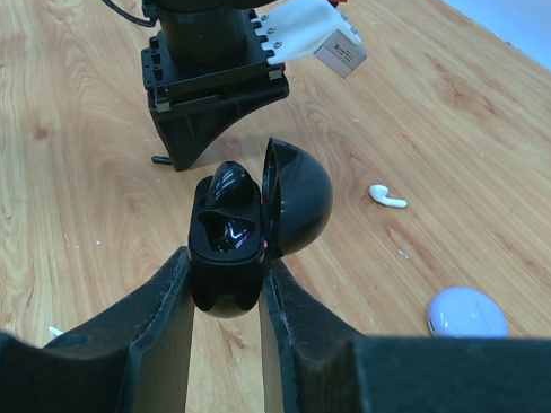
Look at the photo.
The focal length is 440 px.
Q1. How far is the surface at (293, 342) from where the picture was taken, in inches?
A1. 2.8 inches

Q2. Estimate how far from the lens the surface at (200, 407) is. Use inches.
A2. 9.9 inches

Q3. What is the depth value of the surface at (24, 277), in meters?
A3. 0.292 meters

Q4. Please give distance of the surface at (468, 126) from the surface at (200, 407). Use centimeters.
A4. 38.0 centimeters

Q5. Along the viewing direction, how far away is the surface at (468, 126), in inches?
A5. 18.4 inches

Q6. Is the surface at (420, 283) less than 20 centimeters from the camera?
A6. no

